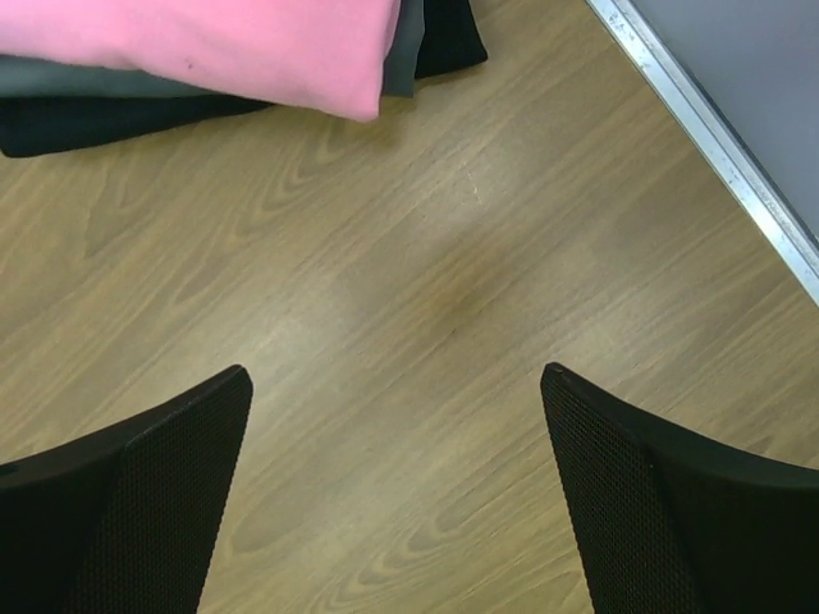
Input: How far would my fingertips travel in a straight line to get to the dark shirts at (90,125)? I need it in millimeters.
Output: approx 230 mm
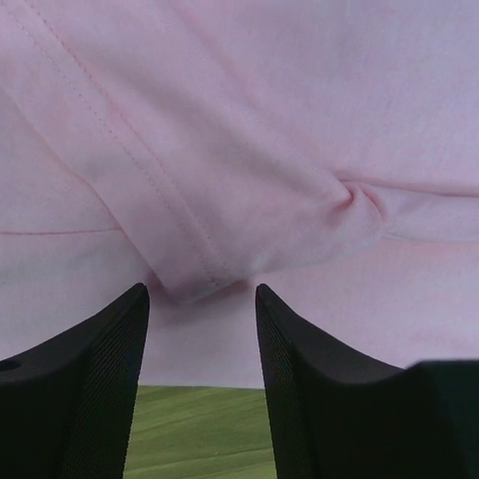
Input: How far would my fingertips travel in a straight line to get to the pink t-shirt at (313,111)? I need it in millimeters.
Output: approx 80 mm
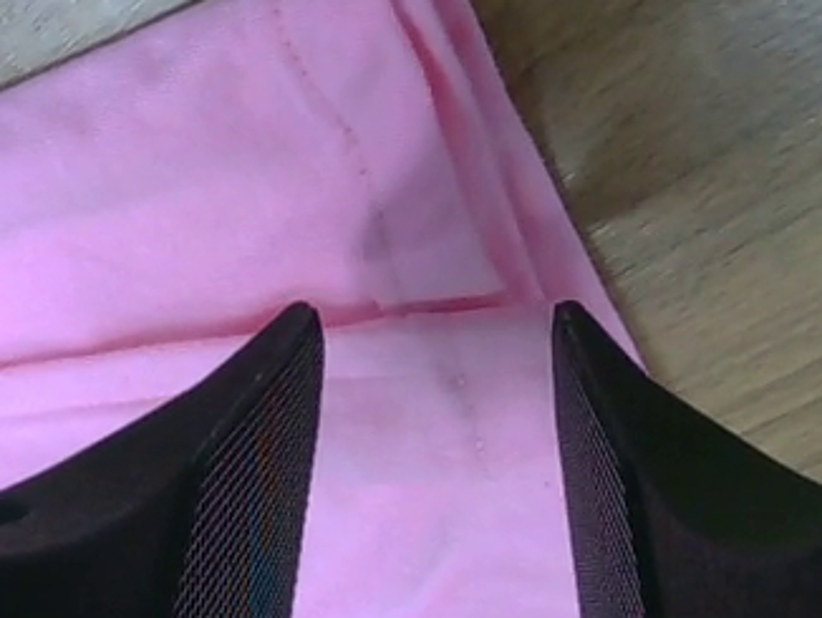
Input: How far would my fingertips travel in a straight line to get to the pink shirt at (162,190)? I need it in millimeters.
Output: approx 55 mm
